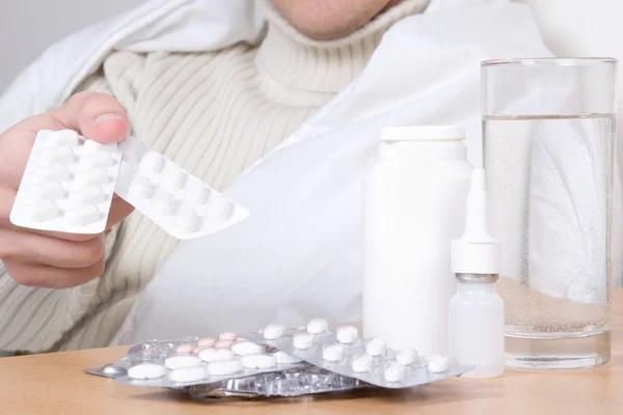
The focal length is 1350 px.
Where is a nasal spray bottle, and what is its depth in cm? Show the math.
Location: (477, 292)
Opposite edges: (475, 169), (479, 377)
Size in the image = √((479 - 475)² + (377 - 169)²) = 208 px
Physical size ≈ 9.5 cm
Depth = focal length · physical size / size in the image = 1350 · 9.5 / 208 = 61.7 cm
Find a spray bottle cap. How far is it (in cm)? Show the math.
Location: (477, 234)
Opposite edges: (476, 273), (478, 169)
Size in the image = √((478 - 476)² + (273 - 169)²) = 104 px
Physical size ≈ 4.7 cm
Depth = focal length · physical size / size in the image = 1350 · 4.7 / 104 = 61.0 cm
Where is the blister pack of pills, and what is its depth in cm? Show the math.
Location: (358, 356)
Opposite edges: (244, 335), (470, 368)
Size in the image = √((470 - 244)² + (368 - 335)²) = 228 px
Physical size ≈ 10.1 cm
Depth = focal length · physical size / size in the image = 1350 · 10.1 / 228 = 59.8 cm
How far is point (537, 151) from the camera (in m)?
0.63
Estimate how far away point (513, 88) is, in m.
0.64
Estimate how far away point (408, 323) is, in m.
0.64
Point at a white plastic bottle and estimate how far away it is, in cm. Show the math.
Location: (413, 236)
Opposite edges: (403, 346), (424, 126)
Size in the image = √((424 - 403)² + (346 - 126)²) = 221 px
Physical size ≈ 10.4 cm
Depth = focal length · physical size / size in the image = 1350 · 10.4 / 221 = 63.5 cm
